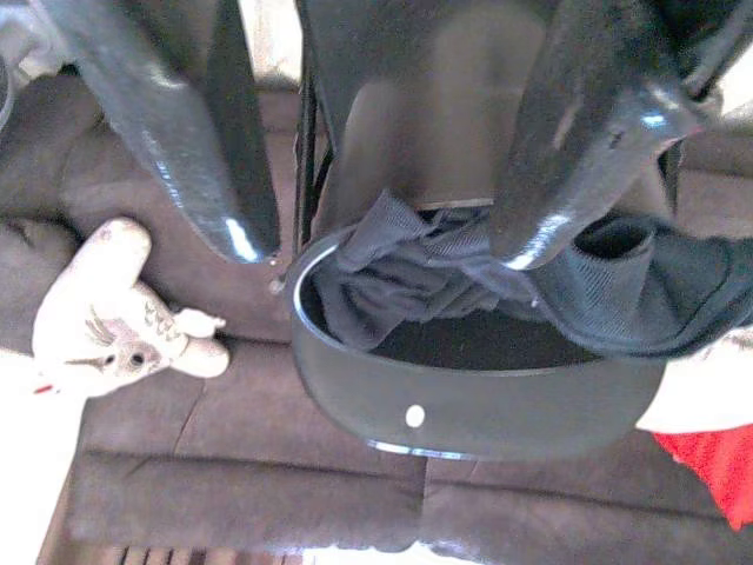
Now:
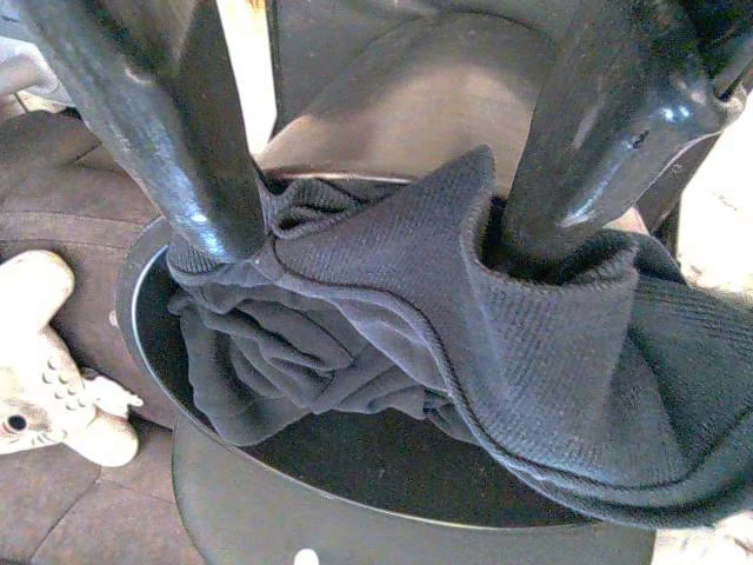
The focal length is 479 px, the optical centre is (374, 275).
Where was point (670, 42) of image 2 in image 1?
on the gripper
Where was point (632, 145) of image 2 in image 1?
on the gripper
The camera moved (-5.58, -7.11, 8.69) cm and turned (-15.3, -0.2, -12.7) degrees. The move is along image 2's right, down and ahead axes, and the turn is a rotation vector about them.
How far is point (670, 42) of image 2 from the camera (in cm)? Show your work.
Match in image 1: it moves with the camera, so can't triangulate
Estimated depth ≈ 5.3 cm
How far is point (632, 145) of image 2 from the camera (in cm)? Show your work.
Match in image 1: it moves with the camera, so can't triangulate
Estimated depth ≈ 6.0 cm
